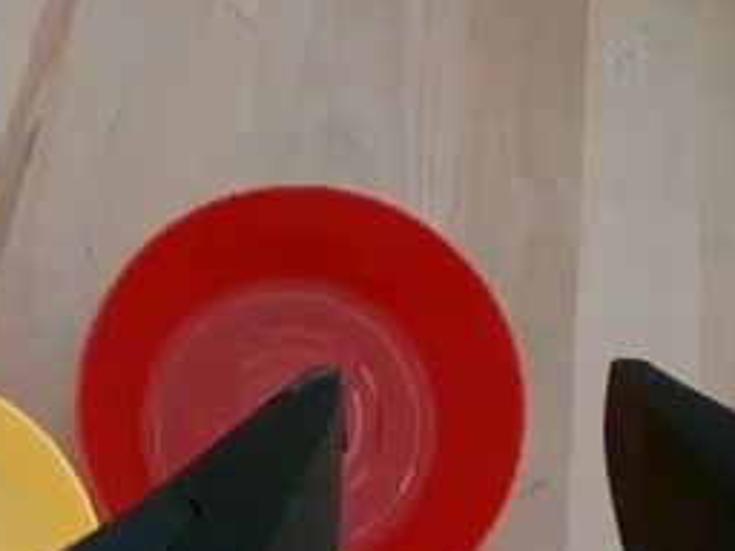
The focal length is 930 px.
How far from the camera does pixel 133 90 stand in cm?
31.0

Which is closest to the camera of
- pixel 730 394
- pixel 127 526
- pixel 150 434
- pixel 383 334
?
pixel 127 526

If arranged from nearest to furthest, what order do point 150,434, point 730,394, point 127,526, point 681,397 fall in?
point 127,526 < point 681,397 < point 150,434 < point 730,394

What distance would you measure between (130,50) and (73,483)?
15.5 cm

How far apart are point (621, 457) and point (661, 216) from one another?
25.3 centimetres

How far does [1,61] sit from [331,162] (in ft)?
0.374

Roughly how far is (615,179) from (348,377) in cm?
12.5

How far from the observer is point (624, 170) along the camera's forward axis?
13.30 inches

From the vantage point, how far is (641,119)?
1.136ft

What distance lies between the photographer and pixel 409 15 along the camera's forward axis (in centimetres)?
34.0

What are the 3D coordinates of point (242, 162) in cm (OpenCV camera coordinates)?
(-4.2, -3.8, 31.0)

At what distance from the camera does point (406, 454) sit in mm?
283

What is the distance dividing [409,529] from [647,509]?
18.6 cm

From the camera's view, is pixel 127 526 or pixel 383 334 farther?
pixel 383 334

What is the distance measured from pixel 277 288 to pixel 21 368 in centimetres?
7.9

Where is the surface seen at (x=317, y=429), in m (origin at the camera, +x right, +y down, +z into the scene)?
(-0.005, 0.014, 0.086)

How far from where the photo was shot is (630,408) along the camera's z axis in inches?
3.72

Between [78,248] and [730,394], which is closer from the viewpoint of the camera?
[78,248]

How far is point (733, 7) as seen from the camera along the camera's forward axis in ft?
1.219

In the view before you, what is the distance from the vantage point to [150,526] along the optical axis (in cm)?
6.7

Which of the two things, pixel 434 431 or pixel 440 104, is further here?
pixel 440 104

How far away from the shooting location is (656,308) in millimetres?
323

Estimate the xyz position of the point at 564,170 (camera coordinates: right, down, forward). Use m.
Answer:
(0.071, -0.038, 0.333)
